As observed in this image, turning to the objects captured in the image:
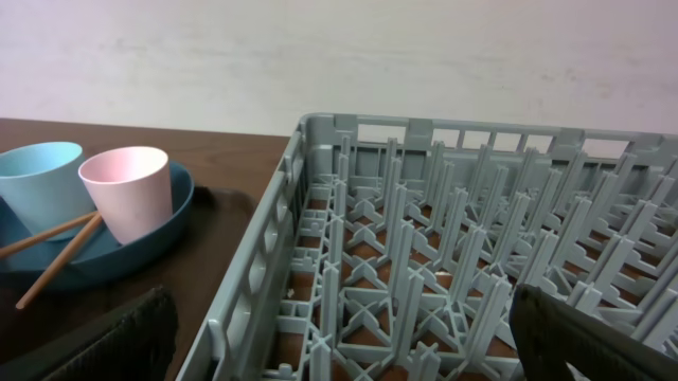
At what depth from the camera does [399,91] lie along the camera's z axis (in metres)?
0.547

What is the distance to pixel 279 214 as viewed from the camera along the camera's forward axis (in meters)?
0.289

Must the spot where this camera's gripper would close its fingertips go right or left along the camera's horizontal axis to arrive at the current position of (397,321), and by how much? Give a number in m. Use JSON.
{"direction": "right", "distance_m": 0.043}

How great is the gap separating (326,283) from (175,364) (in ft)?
0.437

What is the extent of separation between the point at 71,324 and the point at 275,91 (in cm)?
41.6

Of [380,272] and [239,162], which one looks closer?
[380,272]

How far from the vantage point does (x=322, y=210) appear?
0.402 metres

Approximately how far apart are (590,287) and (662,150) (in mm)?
308

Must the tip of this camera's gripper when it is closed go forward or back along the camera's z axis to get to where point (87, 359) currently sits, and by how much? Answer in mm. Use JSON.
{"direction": "back", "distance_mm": 31}

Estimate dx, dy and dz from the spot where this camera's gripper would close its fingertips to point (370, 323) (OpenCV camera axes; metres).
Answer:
(0.027, 0.070, 0.173)

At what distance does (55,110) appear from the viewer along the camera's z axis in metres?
0.625

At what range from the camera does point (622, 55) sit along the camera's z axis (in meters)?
0.490

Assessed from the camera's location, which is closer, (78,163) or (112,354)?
(112,354)

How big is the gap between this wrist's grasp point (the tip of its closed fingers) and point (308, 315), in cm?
19.0

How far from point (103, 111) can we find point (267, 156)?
0.335 meters

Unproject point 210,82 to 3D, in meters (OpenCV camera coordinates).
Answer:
(-0.209, -0.178, 0.571)

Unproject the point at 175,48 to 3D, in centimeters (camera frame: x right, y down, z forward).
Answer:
(-25.8, -22.7, 54.8)

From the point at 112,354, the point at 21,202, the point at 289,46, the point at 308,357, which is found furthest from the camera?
the point at 289,46

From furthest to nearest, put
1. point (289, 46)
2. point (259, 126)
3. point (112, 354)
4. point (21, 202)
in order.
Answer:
1. point (259, 126)
2. point (289, 46)
3. point (21, 202)
4. point (112, 354)

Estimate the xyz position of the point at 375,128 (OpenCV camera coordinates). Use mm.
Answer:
(65, -99, 564)

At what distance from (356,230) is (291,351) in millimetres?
144

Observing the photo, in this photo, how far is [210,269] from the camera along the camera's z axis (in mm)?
330

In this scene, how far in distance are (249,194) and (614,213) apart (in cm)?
43.6

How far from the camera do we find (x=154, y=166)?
34.1 centimetres

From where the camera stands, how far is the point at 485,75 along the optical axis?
522 millimetres

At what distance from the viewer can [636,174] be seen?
404 millimetres
